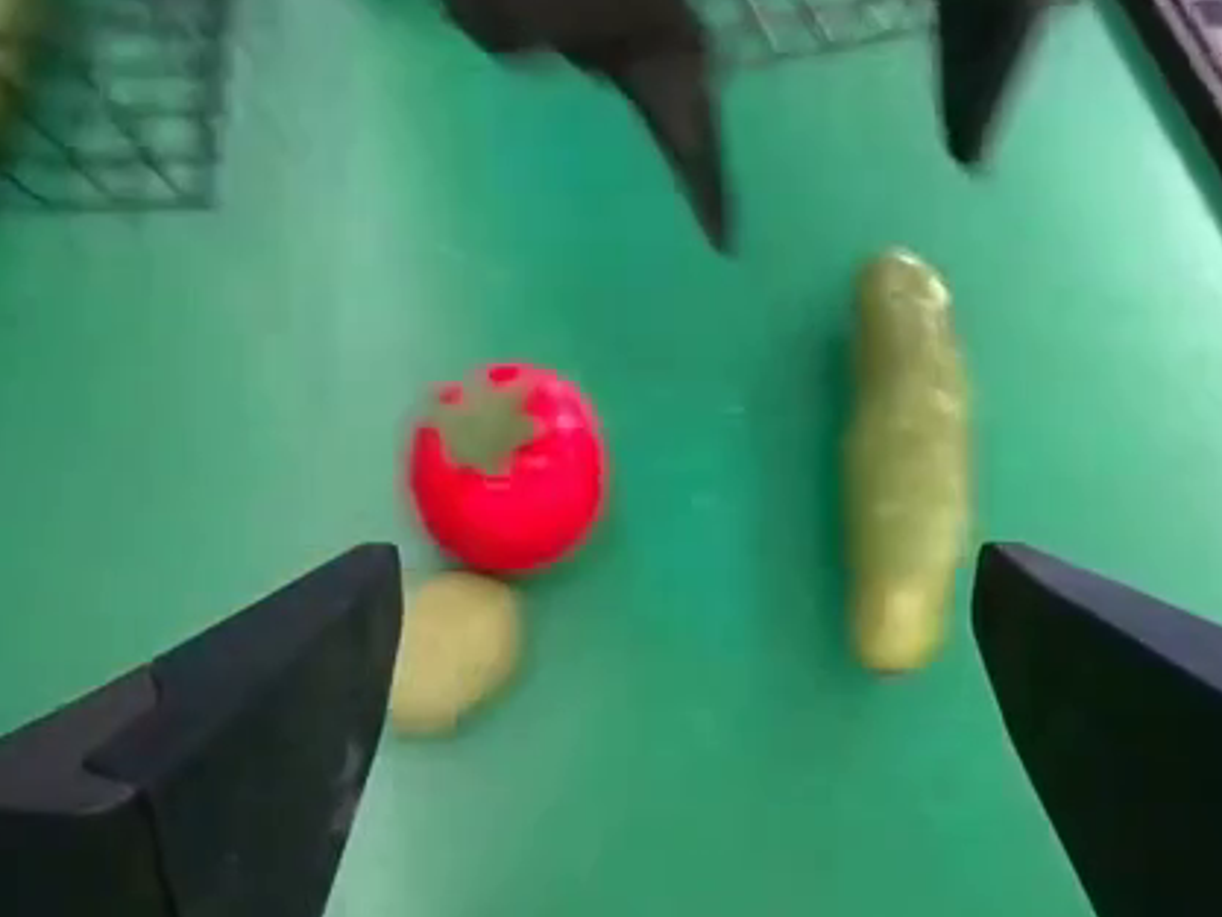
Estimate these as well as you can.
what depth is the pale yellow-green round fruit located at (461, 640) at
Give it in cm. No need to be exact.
Approximately 30 cm.
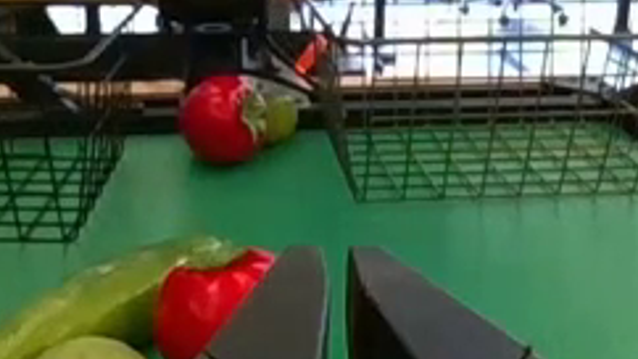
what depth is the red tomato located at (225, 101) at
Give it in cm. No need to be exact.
Approximately 69 cm.
